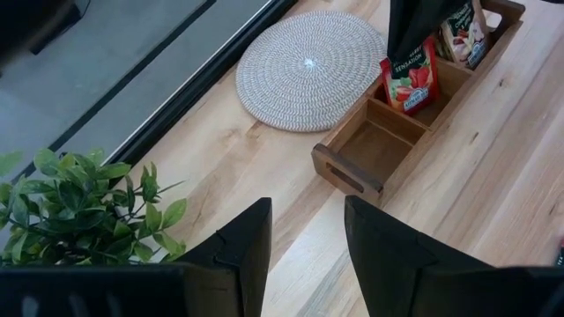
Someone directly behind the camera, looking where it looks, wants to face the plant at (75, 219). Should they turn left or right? left
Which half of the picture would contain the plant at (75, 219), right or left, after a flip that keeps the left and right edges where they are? left
